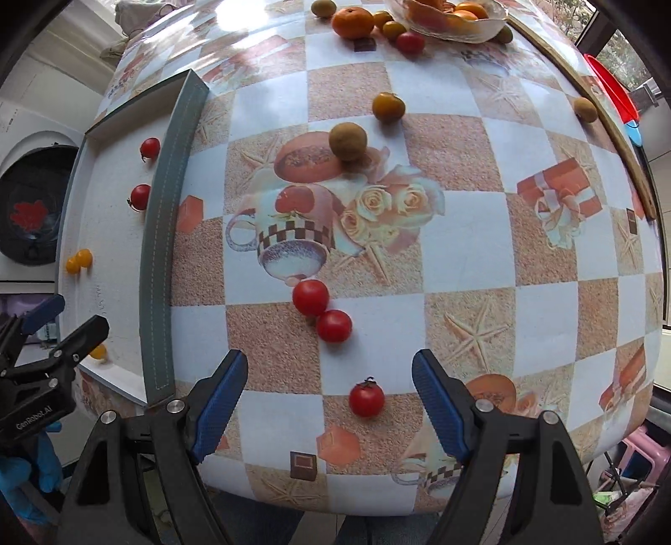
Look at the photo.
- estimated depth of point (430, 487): 13.4cm.
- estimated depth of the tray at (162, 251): 16.4cm.
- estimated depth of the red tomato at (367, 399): 13.5cm.
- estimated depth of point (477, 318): 14.0cm.
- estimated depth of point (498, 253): 13.8cm.
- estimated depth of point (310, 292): 14.1cm.
